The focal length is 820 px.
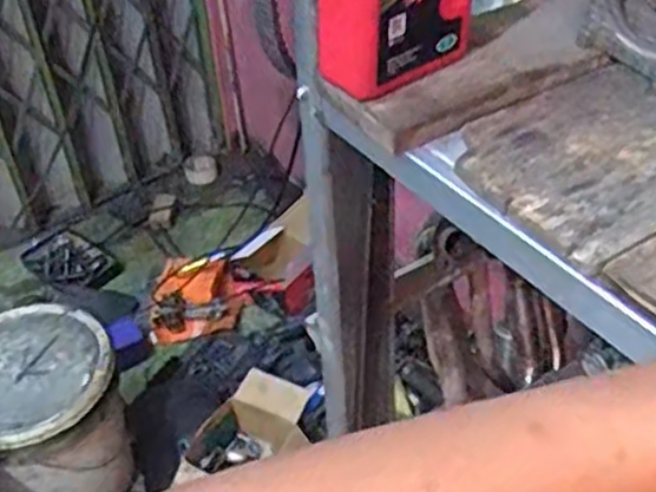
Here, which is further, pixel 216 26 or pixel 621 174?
pixel 216 26

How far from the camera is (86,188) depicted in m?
2.15

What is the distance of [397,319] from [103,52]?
124.7 cm

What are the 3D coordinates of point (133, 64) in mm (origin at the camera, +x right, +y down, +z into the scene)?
(-473, -443, 1983)

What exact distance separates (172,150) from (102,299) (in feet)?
1.61

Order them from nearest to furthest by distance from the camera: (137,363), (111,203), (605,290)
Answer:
(605,290)
(137,363)
(111,203)

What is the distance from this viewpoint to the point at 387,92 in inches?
22.82

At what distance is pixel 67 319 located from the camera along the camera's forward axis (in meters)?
1.46

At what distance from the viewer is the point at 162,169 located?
222.3 centimetres

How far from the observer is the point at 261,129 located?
7.099ft

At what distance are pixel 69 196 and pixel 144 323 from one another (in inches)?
19.76

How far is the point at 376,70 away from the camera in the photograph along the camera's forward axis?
1.851ft

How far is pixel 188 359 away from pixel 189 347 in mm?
36

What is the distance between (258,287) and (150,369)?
0.29 meters

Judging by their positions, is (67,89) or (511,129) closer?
(511,129)

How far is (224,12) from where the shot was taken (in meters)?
1.98

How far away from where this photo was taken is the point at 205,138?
228.0cm

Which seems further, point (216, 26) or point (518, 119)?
point (216, 26)

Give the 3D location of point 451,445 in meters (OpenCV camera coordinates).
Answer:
(0.043, 0.069, 0.291)

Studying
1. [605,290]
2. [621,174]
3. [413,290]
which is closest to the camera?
[605,290]

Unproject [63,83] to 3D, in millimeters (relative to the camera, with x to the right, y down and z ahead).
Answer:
(-622, -383, 1911)

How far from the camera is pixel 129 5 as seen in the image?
1.83 m

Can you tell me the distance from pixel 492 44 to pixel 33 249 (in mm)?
1640
